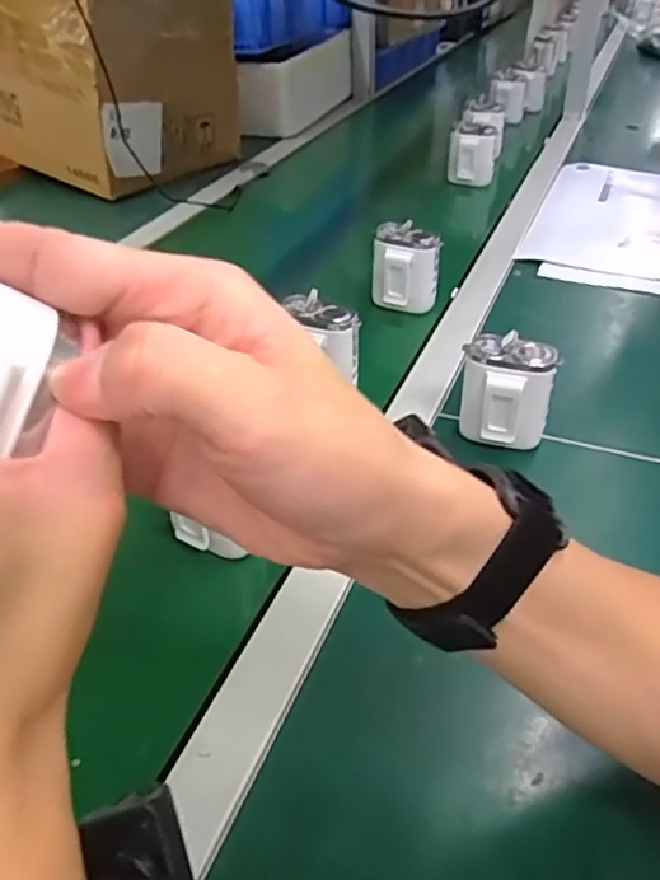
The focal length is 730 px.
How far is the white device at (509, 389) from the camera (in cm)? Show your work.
Endpoints: (512, 329), (512, 448)
Actual span ≈ 9.3 cm
Apparent span = 448 - 329 = 119 px
Depth = focal length × actual span / apparent span = 730 × 9.3 / 119 = 57.1 cm
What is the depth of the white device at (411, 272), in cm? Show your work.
Endpoints: (407, 219), (406, 313)
Actual span ≈ 10.0 cm
Apparent span = √((407 - 406)² + (313 - 219)²) = 94 px
Depth = focal length × actual span / apparent span = 730 × 10.0 / 94 = 77.7 cm
